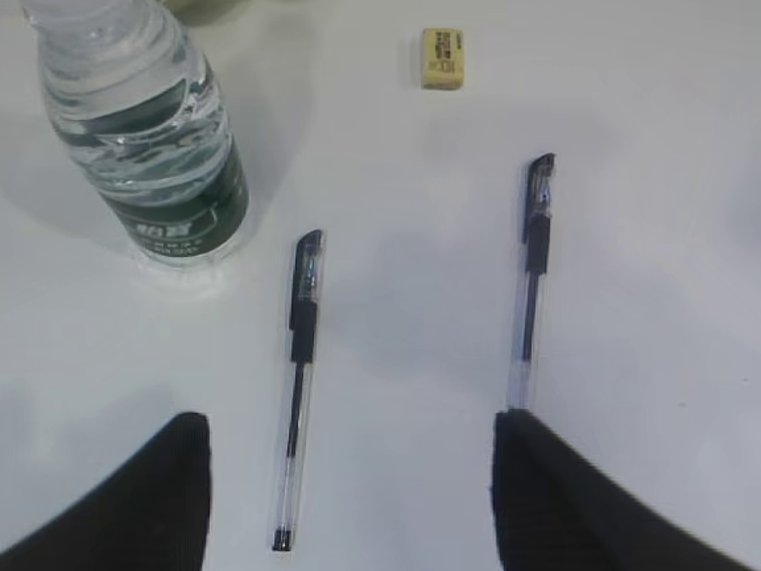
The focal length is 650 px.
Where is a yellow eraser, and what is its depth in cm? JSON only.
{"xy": [443, 58], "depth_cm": 35.7}
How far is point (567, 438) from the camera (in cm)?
30.3
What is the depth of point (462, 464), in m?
0.297
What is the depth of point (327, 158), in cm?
34.7
